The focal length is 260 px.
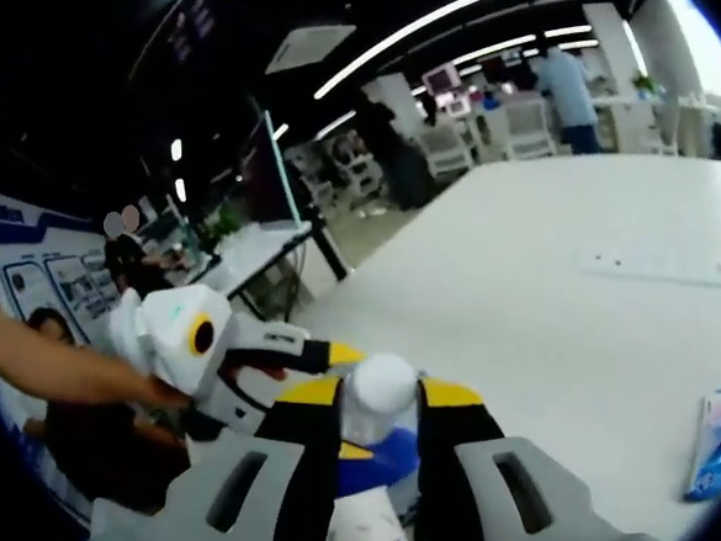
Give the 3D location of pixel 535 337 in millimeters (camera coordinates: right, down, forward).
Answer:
(191, 75, 234)

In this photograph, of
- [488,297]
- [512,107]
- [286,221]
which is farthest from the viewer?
[512,107]

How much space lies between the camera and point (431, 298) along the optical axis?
0.384 m

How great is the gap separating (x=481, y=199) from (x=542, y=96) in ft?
6.773

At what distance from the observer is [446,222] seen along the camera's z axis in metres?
0.584

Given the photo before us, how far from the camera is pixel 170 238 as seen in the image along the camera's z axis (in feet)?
11.093

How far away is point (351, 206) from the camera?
4.271 meters

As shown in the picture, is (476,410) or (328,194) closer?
(476,410)

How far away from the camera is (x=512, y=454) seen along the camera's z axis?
0.048 m

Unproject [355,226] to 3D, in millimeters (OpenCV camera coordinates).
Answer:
(-70, -618, 3613)

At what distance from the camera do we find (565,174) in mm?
495

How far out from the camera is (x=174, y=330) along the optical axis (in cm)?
12.1

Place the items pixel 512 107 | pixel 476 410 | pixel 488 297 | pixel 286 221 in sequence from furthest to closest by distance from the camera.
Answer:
pixel 512 107
pixel 286 221
pixel 488 297
pixel 476 410

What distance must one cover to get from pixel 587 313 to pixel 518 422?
151 mm

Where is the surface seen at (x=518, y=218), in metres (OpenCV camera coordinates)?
(0.312, -0.102, 0.444)

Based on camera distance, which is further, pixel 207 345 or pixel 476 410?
pixel 207 345

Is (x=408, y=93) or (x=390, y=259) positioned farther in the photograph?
(x=408, y=93)

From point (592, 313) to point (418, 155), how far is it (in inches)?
116.62

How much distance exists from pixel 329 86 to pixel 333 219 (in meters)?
2.733

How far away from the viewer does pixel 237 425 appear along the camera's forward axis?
148 millimetres

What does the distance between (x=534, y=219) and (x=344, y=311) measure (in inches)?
15.81

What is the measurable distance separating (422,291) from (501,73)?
316.8 cm

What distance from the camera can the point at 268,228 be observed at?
2.234ft
